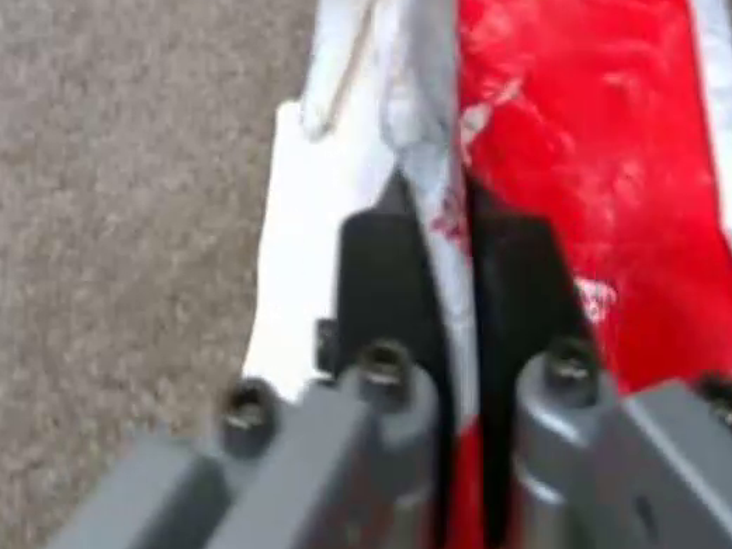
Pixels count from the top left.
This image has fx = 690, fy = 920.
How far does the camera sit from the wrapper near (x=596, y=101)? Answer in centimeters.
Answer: About 15.8 centimeters
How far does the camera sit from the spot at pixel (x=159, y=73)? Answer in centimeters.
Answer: About 20.2 centimeters
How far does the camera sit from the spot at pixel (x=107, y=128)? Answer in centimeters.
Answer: About 19.6 centimeters
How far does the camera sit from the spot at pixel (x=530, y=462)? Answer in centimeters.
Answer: About 9.2 centimeters
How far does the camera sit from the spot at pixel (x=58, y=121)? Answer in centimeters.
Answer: About 20.0 centimeters
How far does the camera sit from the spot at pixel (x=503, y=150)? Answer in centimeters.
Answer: About 15.4 centimeters
